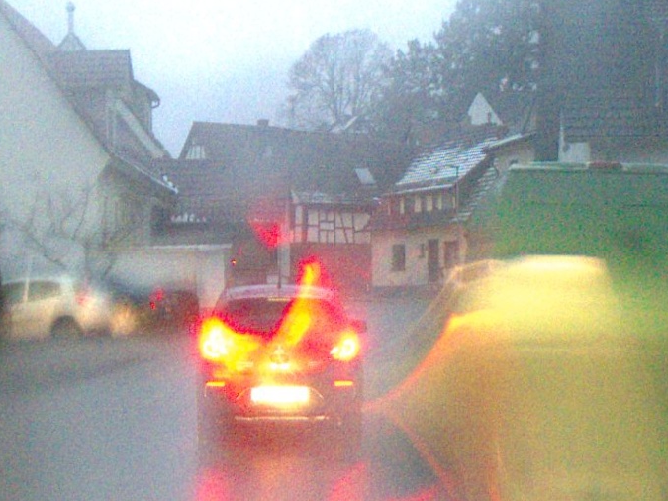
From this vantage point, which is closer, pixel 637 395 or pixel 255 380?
pixel 637 395

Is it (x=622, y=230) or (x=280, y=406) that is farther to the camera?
(x=280, y=406)

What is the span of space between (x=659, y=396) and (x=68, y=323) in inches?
882

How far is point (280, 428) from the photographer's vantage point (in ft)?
47.9

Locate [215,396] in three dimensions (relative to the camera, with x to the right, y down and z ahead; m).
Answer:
(-1.09, 1.28, 14.65)

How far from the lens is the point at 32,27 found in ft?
154

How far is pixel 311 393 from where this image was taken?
1467 centimetres

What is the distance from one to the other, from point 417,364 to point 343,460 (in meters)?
1.95

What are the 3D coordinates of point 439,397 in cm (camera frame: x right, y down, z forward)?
(85, 113, 1293)

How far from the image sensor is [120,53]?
162 ft

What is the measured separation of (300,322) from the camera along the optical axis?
48.4 feet

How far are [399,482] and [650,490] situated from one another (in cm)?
193

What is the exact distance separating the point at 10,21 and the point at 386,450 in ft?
114

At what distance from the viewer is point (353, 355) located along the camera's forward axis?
14.9 metres

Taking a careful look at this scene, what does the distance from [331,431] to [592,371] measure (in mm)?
2788

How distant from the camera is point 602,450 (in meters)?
12.8

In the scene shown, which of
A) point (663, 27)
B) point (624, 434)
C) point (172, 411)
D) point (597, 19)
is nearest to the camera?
point (624, 434)

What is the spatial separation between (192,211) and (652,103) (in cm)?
2600

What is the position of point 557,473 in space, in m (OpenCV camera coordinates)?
(1.80, 1.71, 12.90)

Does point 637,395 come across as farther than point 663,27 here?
No

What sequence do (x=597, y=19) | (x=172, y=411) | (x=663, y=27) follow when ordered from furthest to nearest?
(x=597, y=19) > (x=663, y=27) > (x=172, y=411)

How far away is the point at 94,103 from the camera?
48448 mm

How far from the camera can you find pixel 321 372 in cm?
1469
